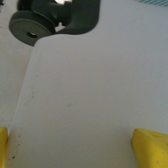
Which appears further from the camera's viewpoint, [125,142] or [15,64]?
[15,64]

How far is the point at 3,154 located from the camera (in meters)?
0.08

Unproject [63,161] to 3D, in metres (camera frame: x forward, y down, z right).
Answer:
(0.083, 0.048, -0.012)

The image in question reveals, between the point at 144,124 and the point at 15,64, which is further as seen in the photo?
the point at 15,64

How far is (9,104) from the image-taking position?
1.014 ft

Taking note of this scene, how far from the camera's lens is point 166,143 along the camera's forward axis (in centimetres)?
7.3

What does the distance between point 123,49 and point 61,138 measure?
9.1 centimetres

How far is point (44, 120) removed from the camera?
0.09 metres

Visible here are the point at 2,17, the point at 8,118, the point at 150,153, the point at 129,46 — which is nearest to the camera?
the point at 150,153

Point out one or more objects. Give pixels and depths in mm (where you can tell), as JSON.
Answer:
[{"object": "wheel", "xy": [29, 31]}, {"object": "white shell", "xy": [101, 88], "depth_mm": 108}]

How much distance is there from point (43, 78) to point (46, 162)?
0.06 meters

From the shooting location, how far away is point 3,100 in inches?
12.22

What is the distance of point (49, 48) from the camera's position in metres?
0.11

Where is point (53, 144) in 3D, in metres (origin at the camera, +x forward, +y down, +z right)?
(0.086, 0.039, -0.019)

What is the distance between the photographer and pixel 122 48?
0.13m

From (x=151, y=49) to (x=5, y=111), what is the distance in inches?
12.38

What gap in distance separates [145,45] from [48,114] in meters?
0.11

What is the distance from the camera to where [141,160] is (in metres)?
0.09
